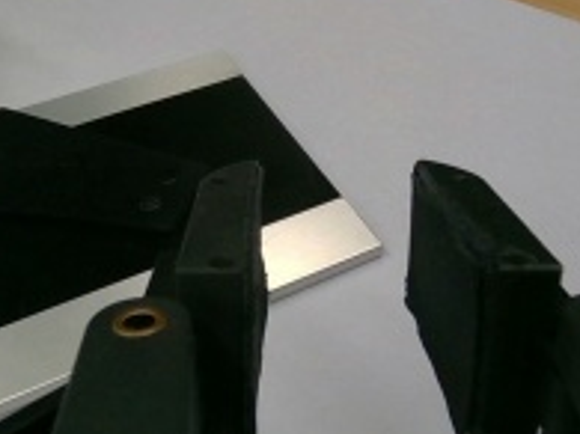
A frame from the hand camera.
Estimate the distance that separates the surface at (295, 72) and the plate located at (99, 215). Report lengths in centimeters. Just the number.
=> 12.8
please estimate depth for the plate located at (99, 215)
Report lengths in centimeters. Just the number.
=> 25.1
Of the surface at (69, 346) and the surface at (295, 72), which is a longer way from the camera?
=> surface at (295, 72)
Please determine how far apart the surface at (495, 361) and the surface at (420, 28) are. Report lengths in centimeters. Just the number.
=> 30.4
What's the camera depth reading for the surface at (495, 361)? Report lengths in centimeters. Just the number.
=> 7.6
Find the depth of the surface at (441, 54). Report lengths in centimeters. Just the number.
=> 33.1
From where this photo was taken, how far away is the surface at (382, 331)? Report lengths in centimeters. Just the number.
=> 21.7
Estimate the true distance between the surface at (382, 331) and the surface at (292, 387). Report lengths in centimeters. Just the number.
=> 3.6
